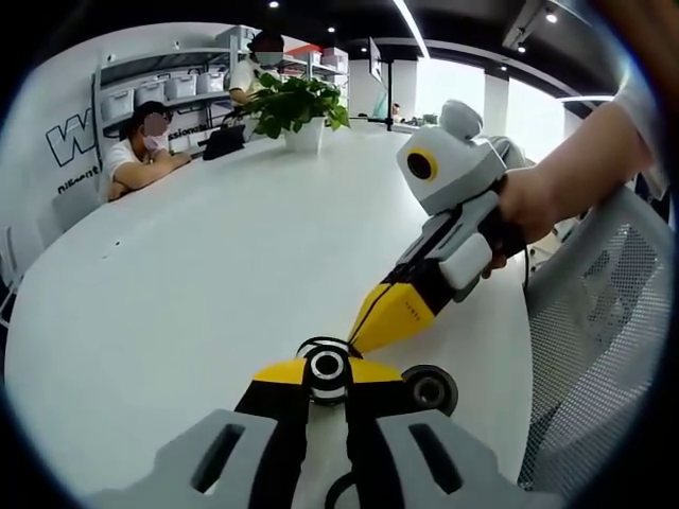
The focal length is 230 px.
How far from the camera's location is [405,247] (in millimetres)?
253

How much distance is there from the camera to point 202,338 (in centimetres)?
15.1

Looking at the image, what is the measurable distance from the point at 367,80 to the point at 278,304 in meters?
5.626

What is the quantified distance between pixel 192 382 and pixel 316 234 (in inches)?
8.30

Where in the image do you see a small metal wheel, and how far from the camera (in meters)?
(327, 367), 0.123 meters

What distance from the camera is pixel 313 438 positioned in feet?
0.327

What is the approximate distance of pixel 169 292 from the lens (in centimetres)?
18.8

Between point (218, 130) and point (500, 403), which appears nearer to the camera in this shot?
point (500, 403)

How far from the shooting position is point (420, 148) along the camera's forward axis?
0.144m

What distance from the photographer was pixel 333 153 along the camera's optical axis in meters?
0.693

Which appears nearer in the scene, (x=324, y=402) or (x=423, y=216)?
(x=324, y=402)

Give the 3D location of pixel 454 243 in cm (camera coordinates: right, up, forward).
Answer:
(6.8, 0.9, 11.8)

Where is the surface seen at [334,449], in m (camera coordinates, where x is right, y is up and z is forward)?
(-0.001, -0.109, 0.094)

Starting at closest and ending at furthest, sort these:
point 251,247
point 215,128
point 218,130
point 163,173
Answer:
point 251,247 < point 163,173 < point 218,130 < point 215,128

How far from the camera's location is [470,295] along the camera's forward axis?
193 millimetres

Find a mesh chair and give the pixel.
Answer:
(594, 351)

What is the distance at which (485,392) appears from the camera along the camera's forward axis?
0.374ft

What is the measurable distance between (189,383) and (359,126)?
2140 mm

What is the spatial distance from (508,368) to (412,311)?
4.51 inches
